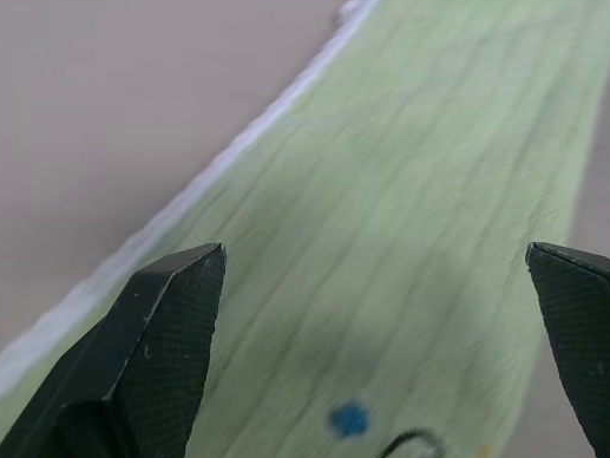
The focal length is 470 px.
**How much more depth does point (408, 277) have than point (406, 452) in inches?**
1

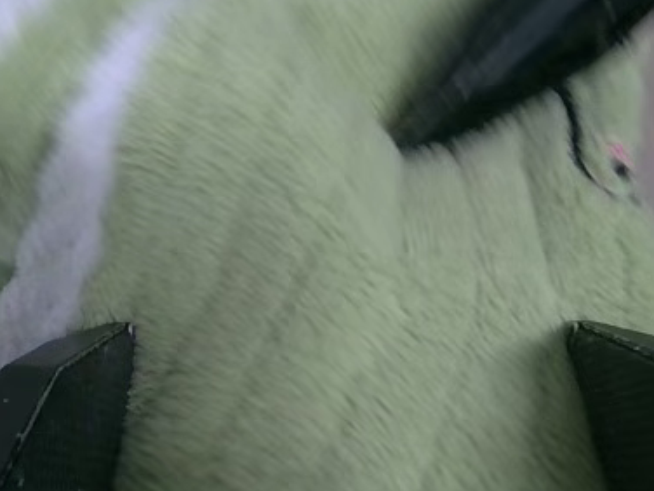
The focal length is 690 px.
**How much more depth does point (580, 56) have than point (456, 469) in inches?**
1

